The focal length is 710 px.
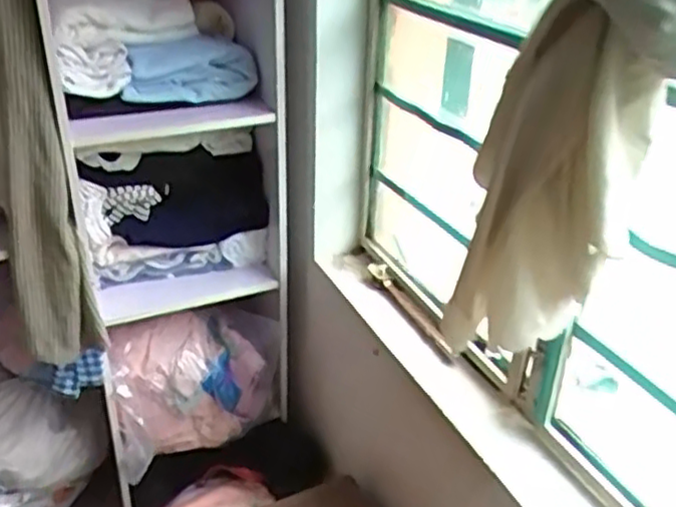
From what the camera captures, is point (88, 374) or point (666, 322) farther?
point (88, 374)

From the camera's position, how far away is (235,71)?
1350 millimetres

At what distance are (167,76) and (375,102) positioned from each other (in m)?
0.385

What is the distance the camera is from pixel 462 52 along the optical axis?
119.6 cm

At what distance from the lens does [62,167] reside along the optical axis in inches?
47.06

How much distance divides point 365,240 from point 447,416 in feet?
1.461

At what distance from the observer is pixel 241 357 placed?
1531mm

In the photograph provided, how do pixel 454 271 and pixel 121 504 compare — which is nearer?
pixel 454 271

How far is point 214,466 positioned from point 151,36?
93.5 cm

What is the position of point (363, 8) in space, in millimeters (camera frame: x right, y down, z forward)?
(47, -448, 1290)

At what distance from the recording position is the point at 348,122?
1.423 meters

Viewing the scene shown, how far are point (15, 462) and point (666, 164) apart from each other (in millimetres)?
1351

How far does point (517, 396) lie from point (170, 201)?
77.5 cm

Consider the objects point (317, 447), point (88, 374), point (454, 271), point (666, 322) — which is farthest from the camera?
point (317, 447)

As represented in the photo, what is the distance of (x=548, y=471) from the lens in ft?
3.225

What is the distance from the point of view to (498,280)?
0.736 metres

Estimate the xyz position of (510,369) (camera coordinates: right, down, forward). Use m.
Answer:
(0.271, 0.183, 1.112)

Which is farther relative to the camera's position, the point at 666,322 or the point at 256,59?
the point at 256,59

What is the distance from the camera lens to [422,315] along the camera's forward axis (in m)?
1.238

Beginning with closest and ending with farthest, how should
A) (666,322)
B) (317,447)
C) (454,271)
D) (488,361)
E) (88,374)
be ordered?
1. (666,322)
2. (488,361)
3. (454,271)
4. (88,374)
5. (317,447)

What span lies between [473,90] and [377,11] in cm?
23.7

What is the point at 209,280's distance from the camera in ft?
4.982

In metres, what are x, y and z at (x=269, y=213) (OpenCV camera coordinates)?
(-0.145, -0.083, 1.486)
